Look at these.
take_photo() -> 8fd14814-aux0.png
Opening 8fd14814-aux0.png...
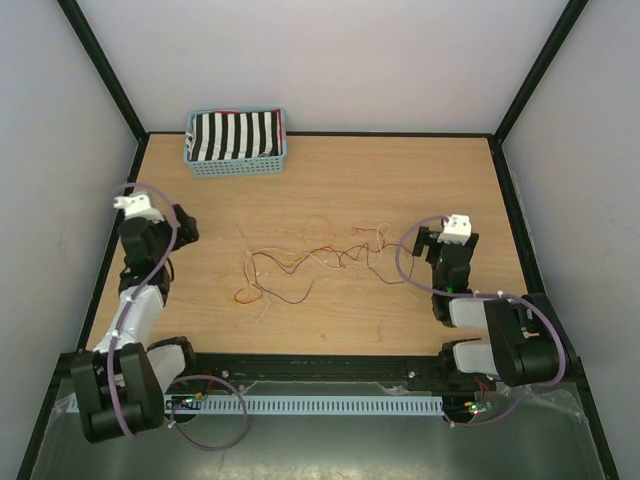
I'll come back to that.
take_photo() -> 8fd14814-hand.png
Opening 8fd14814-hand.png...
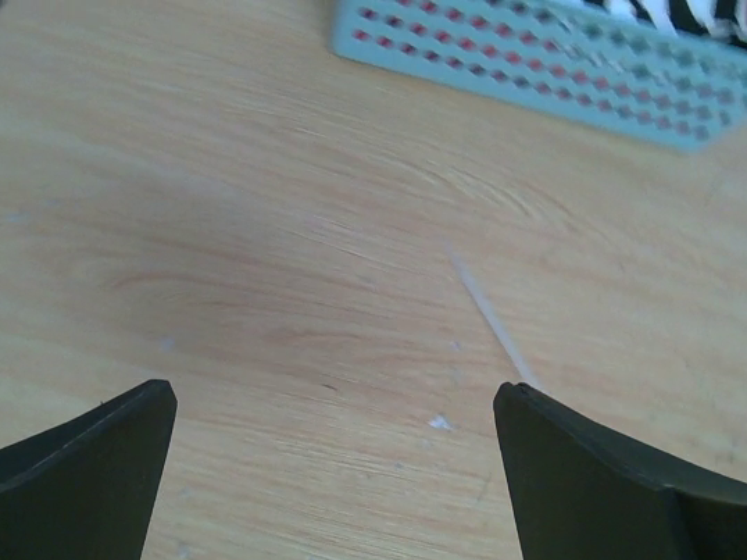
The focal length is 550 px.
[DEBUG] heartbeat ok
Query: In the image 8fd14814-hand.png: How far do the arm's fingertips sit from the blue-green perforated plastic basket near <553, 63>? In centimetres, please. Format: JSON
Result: {"answer_cm": 27.8}
